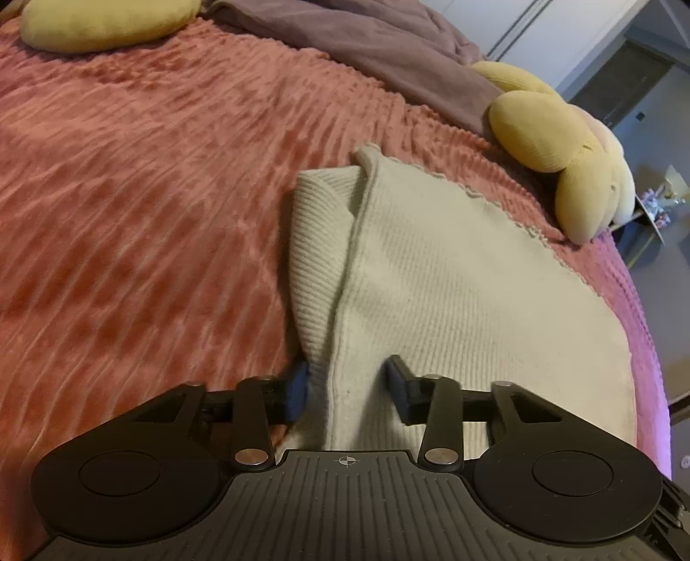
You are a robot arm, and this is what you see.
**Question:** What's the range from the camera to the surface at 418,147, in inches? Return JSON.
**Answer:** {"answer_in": 12.9}

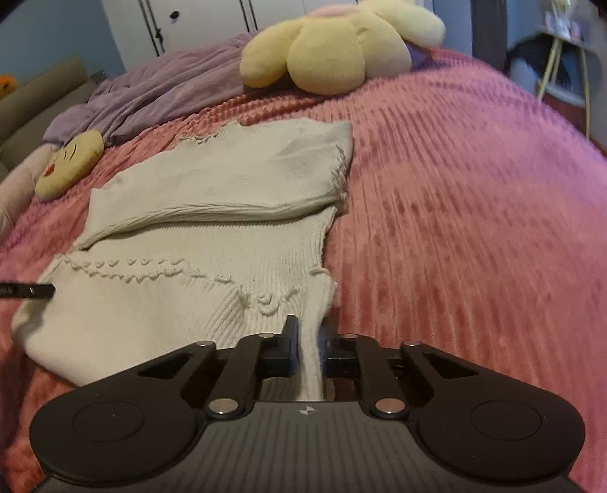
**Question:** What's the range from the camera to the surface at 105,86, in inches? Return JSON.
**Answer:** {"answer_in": 39.9}

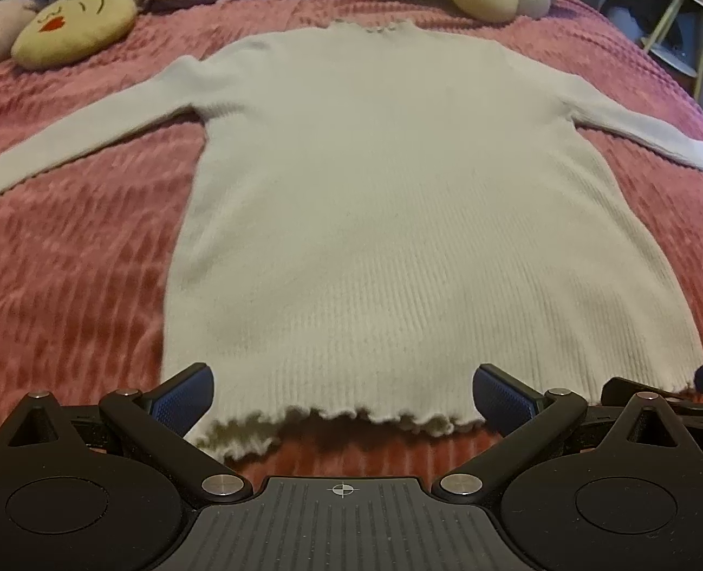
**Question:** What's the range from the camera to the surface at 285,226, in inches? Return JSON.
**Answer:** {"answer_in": 11.0}

